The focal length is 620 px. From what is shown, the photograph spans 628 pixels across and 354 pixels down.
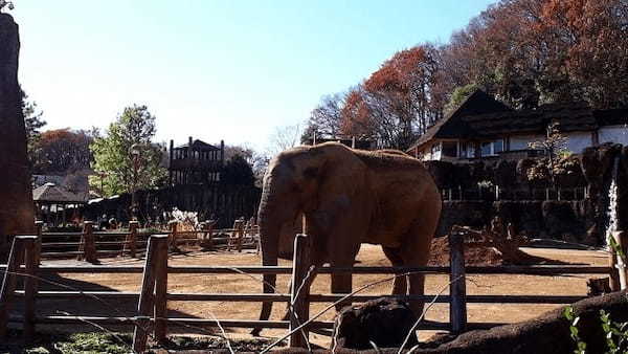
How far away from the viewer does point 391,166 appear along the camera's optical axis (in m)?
8.59

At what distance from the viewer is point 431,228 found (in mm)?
8961

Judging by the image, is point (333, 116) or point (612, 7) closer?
point (612, 7)

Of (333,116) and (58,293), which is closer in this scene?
(58,293)

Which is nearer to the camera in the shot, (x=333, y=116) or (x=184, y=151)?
(x=184, y=151)

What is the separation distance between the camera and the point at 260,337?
261 inches

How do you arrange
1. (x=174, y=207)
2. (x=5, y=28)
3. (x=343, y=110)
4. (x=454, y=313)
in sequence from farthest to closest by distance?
(x=343, y=110) > (x=174, y=207) > (x=5, y=28) > (x=454, y=313)

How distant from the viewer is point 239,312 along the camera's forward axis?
28.5ft

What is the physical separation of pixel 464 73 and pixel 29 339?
4779 centimetres

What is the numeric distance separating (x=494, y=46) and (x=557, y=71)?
252 inches

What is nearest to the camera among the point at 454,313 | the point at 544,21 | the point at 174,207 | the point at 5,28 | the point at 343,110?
the point at 454,313

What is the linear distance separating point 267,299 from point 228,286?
5.44 metres

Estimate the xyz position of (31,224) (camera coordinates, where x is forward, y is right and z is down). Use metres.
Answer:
(14.69, -6.67, 1.13)

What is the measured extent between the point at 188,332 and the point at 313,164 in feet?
8.38

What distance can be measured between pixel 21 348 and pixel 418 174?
541 centimetres

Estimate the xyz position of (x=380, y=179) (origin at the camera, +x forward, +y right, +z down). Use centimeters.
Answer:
(842, 90, 4)

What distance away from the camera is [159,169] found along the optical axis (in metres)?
46.3

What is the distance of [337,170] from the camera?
7945 millimetres

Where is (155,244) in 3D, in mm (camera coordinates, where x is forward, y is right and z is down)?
(6398, -1633, 695)

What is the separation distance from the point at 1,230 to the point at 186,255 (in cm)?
620

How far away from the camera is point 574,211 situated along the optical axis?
84.6 feet

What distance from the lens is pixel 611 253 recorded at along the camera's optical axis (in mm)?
7238

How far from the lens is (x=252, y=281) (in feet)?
38.4
